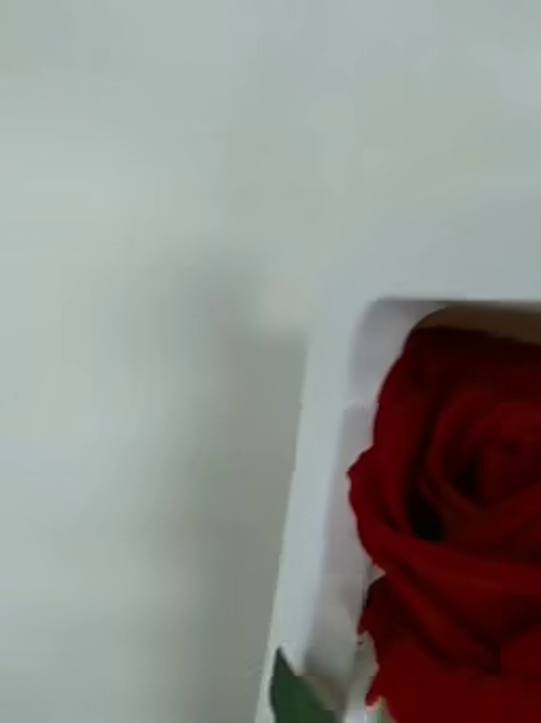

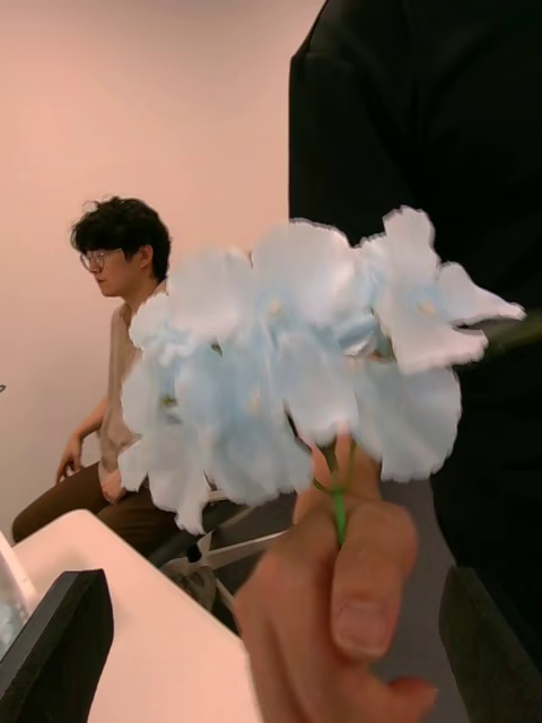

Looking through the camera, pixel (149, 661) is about 58.8 cm away.
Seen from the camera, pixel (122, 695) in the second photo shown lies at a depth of 55.4 cm.
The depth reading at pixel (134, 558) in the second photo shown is 78.5 cm.
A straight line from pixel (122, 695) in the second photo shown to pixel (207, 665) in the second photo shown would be 11.2 cm long.
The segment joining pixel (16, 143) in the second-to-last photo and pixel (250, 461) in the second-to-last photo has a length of 9.0 cm.
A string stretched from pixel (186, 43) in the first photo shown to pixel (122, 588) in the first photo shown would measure 12.9 cm.
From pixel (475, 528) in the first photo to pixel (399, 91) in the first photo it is 10.6 cm.
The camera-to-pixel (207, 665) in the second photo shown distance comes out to 56.0 cm.
